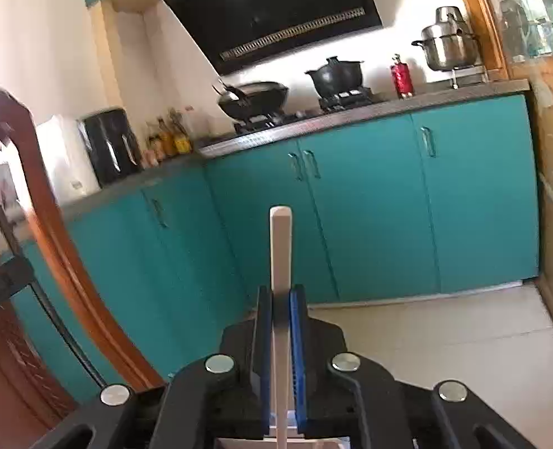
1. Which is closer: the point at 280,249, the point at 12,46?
The point at 280,249
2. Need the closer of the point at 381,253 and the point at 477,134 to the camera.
The point at 477,134
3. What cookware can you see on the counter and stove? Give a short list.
a wok, a black pot, shiny metal pots
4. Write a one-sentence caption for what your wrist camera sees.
A gripper holds a slim, pale stick upright in a kitchen with teal cabinets.
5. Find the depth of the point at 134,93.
168.8 cm
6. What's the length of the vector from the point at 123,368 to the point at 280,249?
38.5 cm
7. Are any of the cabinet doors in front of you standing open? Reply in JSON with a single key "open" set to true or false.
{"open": false}
